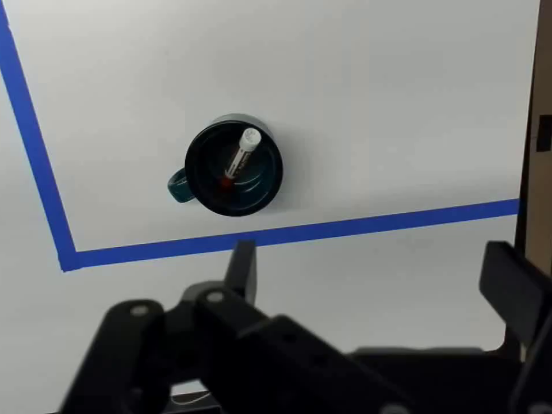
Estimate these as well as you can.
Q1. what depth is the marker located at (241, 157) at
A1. 44.8 cm

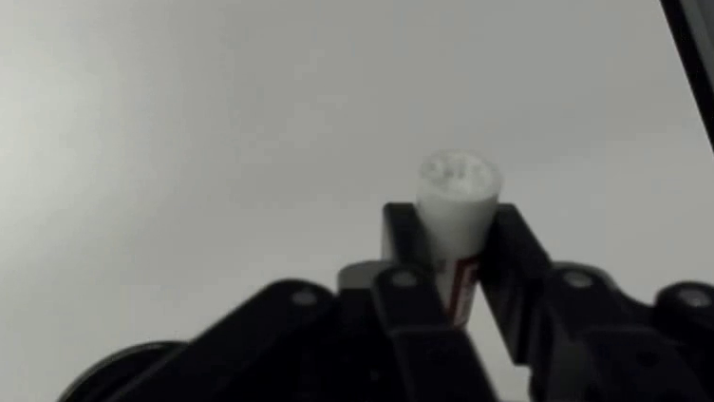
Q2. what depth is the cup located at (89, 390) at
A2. 31.7 cm

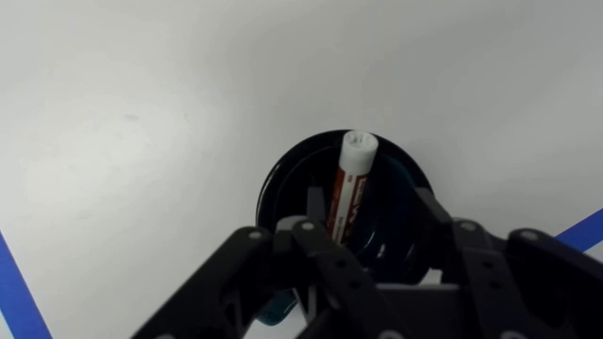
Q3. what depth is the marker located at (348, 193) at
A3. 19.7 cm

